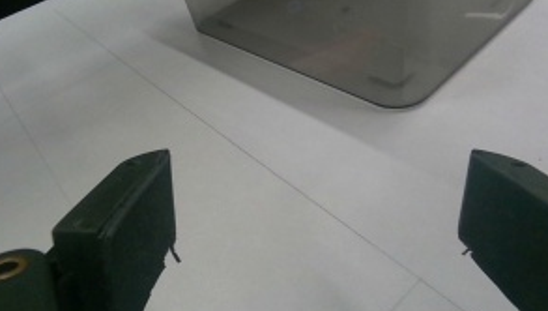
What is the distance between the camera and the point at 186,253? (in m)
0.193 m
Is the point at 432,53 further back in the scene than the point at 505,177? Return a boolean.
true
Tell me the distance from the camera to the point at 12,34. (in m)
0.440 m
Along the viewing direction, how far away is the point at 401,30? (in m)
0.194 m
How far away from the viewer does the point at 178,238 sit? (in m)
0.200 m
